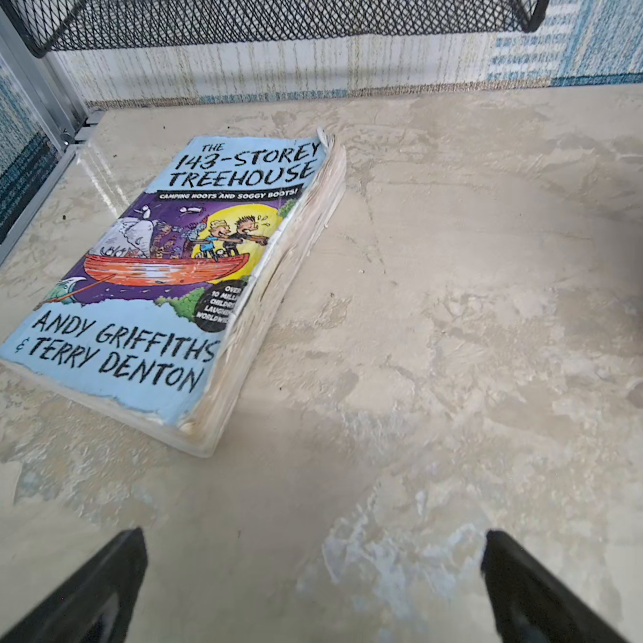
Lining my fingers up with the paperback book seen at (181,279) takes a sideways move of 7 cm left.
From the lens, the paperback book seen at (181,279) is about 19 cm away.
